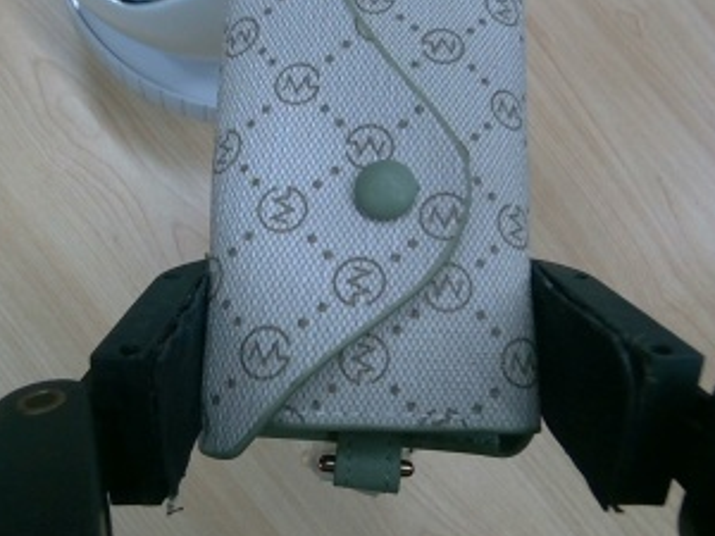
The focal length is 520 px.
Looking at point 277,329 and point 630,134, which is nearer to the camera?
point 277,329

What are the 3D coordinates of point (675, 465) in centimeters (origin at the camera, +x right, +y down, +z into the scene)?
(4.2, 2.6, 7.1)

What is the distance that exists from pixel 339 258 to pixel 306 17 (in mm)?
44

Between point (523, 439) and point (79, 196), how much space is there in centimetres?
20.7

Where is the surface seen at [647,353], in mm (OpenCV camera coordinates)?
(36, 11, 67)

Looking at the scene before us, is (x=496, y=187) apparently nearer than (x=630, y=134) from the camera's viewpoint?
Yes

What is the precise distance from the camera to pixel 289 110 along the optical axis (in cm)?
8.6

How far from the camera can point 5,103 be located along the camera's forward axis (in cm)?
21.5

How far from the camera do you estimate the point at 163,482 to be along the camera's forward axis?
68mm

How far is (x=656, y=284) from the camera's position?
287mm

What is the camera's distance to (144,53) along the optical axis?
221mm

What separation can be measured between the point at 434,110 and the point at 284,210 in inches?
1.21

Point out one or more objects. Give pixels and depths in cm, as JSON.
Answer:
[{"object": "grey patterned fabric key pouch", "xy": [372, 215], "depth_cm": 8.3}]

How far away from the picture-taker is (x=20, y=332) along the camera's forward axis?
20.2 cm

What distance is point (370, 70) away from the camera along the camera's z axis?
0.290ft

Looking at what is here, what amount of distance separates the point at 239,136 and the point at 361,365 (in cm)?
4.3

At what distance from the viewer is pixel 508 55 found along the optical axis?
94 mm

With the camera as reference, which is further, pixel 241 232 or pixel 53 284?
pixel 53 284
